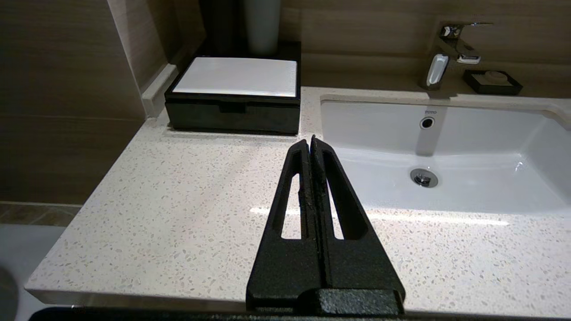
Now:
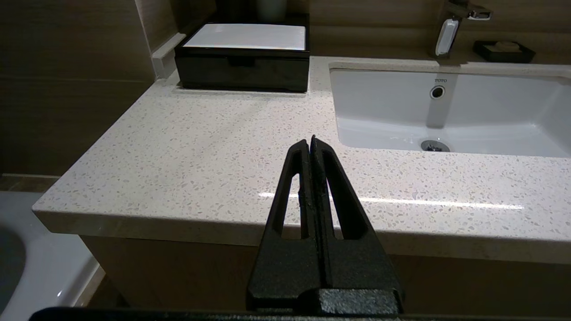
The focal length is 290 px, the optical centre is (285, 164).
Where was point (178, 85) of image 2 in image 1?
[169, 126]
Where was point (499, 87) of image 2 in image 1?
[487, 119]
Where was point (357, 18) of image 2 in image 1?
[349, 46]
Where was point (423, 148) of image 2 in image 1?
[411, 177]
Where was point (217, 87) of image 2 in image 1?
[208, 130]
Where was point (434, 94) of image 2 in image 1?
[424, 125]
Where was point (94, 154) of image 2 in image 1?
[85, 216]
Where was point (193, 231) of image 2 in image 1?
[186, 305]
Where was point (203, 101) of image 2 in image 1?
[194, 147]
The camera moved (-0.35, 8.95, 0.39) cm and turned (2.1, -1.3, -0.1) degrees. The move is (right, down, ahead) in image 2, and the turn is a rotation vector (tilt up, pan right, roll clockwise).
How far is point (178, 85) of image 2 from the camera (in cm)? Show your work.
Same point in image 1: (169, 126)
Lens distortion: small
Without the rotation = (169, 126) rotated by (-2.1, 1.3, 0.1) degrees = (177, 137)
Disparity in y = 137 - 85 = 52 px
Pixels from centre = 137 - 164 = -27 px
Depth = (focal length · move down - pixels from centre · move ahead) / disparity = (290 · 8.95 - (-27) · 0.39) / 52 = (2595.5 - (-10.53)) / 52 = 2606.03 / 52 = 50.1 cm
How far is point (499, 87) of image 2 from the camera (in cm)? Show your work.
Same point in image 1: (487, 119)
Lens distortion: small
Without the rotation = (487, 119) rotated by (-2.1, 1.3, 0.1) degrees = (496, 130)
Disparity in y = 130 - 87 = 43 px
Pixels from centre = 130 - 164 = -34 px
Depth = (focal length · move down - pixels from centre · move ahead) / disparity = (290 · 8.95 - (-34) · 0.39) / 43 = (2595.5 - (-13.26)) / 43 = 2608.76 / 43 = 60.7 cm
